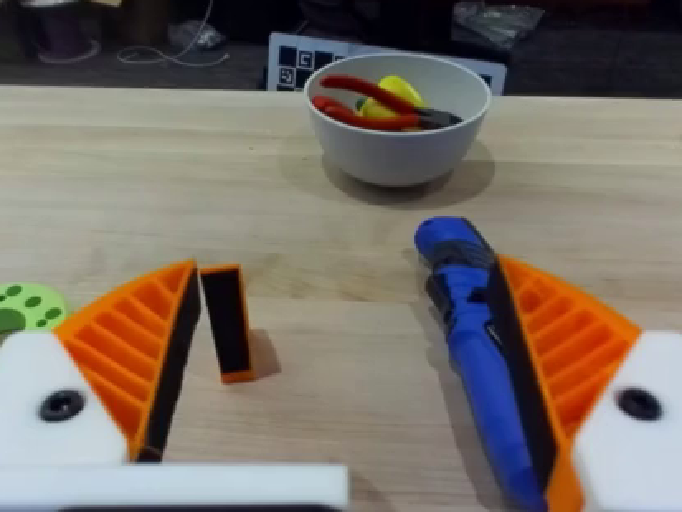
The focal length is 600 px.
Which is at less depth: pixel <301, 80> or pixel <595, 88>?
pixel <301, 80>
Work out which of pixel <397, 407> and pixel <641, 317> is closer to the camera.
pixel <397, 407>
distance from pixel <301, 80> to pixel <2, 76>? I need it in feet. Just the number.
6.5
How far from the camera would you say pixel <2, 76> is? I need it in feet. Just the number.
9.3
How far off is pixel <101, 241> from whoever took this picture? I need it in feet. Just the number.
1.5
Where along the depth axis is pixel <43, 27>, counting from the camera? I need it in feet. Just the number.
9.5
